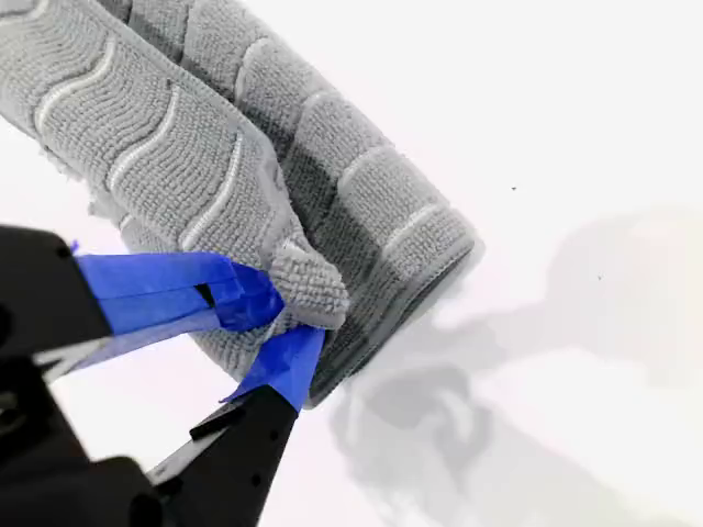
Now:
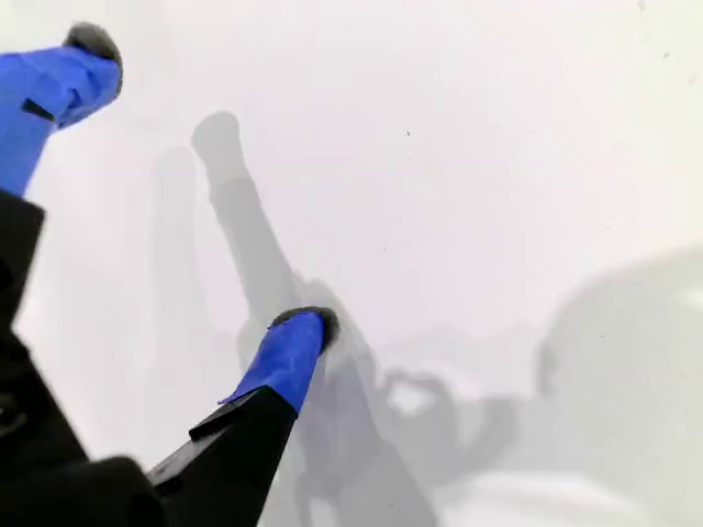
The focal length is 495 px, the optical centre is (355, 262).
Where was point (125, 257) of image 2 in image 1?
[338, 418]
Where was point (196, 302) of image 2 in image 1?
[422, 430]
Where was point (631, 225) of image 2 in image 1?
out of view
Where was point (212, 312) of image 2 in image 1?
[441, 433]
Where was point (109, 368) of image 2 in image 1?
[345, 507]
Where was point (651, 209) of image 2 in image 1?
out of view
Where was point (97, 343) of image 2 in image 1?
[325, 492]
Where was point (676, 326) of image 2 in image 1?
out of view
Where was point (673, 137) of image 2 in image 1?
out of view
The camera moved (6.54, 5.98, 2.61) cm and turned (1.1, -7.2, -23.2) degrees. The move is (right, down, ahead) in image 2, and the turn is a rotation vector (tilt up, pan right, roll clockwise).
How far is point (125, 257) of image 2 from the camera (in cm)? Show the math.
In image 1: (338, 418)
Lens distortion: small
Corrected for the turn = (338, 418) rotated by (-1.1, 7.2, 23.2) degrees = (336, 421)
Parallax in x = 336 - 125 = 211 px
Pixels from centre = 336 - 355 = -19 px
Depth = (focal length * move right - pixels from centre * move ahead) / parallax = (495 * 6.54 - (-19) * 2.61) / 211 = (3237.3 - (-49.59)) / 211 = 3286.89 / 211 = 15.6 cm
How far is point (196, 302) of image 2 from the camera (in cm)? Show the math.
In image 1: (422, 430)
Lens distortion: small
Corrected for the turn = (422, 430) rotated by (-1.1, 7.2, 23.2) degrees = (410, 469)
Parallax in x = 410 - 196 = 214 px
Pixels from centre = 410 - 355 = 55 px
Depth = (focal length * move right - pixels from centre * move ahead) / parallax = (495 * 6.54 - 55 * 2.61) / 214 = (3237.3 - 143.55) / 214 = 3093.75 / 214 = 14.5 cm
